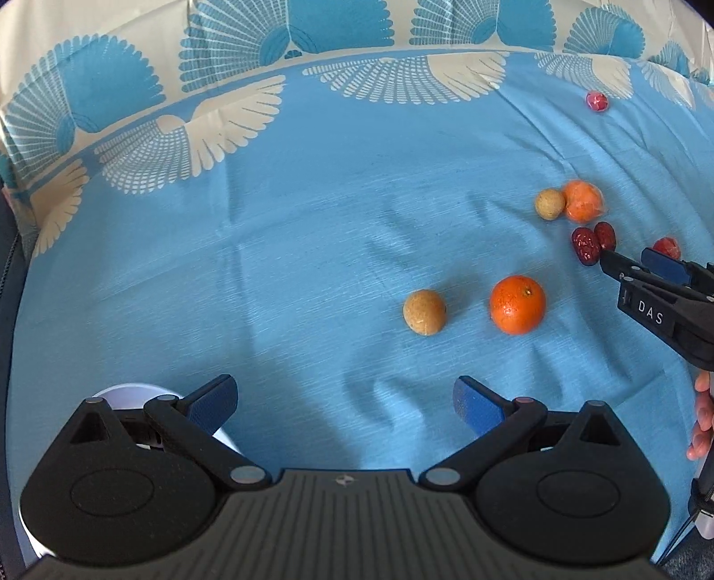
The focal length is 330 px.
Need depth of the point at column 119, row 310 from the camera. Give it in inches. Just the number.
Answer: 9.4
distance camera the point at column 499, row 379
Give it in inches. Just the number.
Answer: 7.2
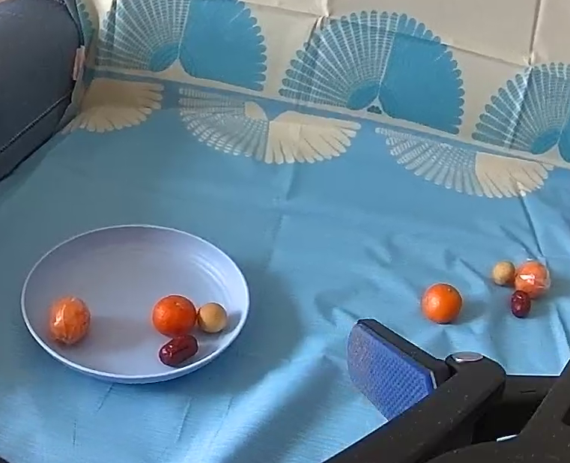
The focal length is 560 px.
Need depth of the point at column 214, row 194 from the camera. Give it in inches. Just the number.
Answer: 25.6
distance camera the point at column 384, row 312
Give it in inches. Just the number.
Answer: 20.5
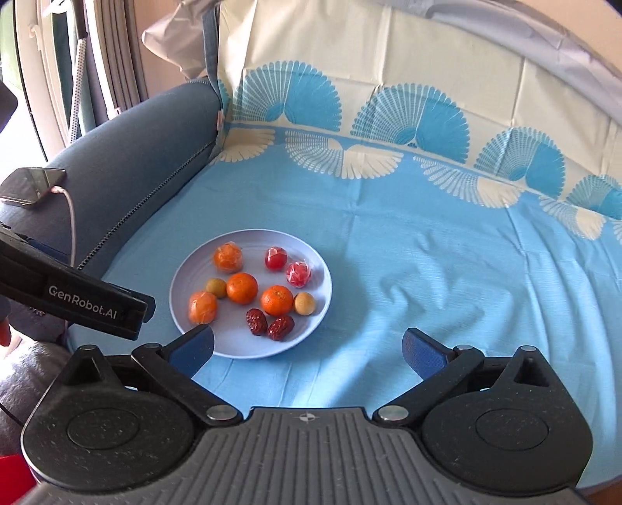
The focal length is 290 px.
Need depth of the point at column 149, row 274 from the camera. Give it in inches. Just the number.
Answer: 14.1
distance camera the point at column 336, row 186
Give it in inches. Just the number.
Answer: 20.6
